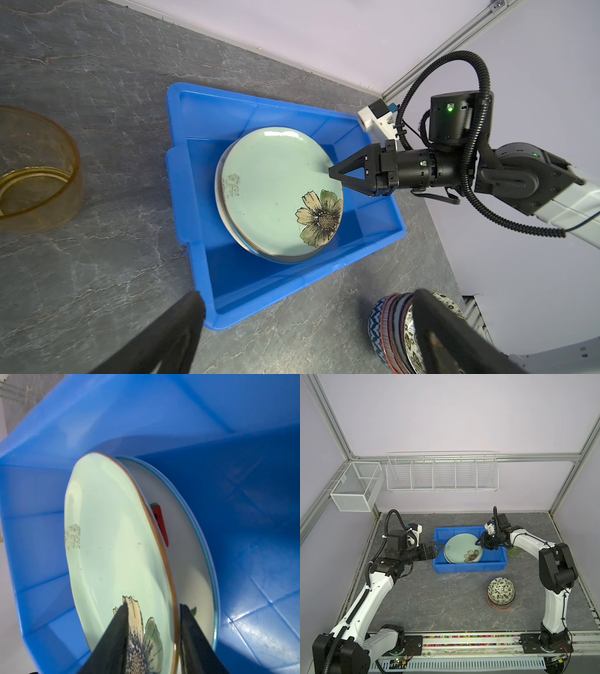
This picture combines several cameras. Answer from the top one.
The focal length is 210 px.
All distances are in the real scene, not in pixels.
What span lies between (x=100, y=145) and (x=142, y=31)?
0.658 feet

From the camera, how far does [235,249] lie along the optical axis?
300 mm

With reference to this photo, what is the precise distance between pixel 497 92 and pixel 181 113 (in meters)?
0.795

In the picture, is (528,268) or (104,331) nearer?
(104,331)

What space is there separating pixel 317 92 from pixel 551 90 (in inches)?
22.86

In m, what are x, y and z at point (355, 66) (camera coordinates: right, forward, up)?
(0.163, 0.661, 0.344)

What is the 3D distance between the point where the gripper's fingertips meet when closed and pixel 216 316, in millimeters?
130

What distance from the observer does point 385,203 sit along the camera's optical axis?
1.380ft

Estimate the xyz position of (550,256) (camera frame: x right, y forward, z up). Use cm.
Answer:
(61.2, 52.4, -17.0)

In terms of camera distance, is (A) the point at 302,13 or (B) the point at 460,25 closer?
(A) the point at 302,13

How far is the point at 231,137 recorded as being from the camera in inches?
13.71

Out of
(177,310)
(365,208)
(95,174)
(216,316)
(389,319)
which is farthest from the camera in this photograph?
(365,208)

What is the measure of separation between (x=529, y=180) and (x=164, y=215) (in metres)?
0.438

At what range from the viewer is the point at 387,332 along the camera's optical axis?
1.080ft

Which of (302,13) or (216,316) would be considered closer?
(216,316)

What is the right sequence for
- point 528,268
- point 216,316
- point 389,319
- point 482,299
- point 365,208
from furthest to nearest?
point 482,299
point 528,268
point 365,208
point 389,319
point 216,316

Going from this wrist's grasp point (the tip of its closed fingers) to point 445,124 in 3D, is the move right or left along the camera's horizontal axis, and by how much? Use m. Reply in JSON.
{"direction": "right", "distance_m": 0.190}

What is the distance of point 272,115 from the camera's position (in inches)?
12.91

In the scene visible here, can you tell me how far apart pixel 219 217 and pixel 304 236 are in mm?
128

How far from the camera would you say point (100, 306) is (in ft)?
0.702

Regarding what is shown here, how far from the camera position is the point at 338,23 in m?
0.514

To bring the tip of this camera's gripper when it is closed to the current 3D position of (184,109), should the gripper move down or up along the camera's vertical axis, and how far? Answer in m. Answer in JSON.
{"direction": "up", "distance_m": 0.137}

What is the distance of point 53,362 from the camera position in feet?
0.614

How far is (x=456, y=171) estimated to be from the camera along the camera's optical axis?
0.972ft

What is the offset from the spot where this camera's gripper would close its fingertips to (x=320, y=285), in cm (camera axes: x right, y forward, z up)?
(2.9, 27.4, -11.5)

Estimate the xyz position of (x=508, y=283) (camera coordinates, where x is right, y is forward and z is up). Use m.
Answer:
(0.564, 0.583, -0.256)

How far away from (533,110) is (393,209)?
1.630ft
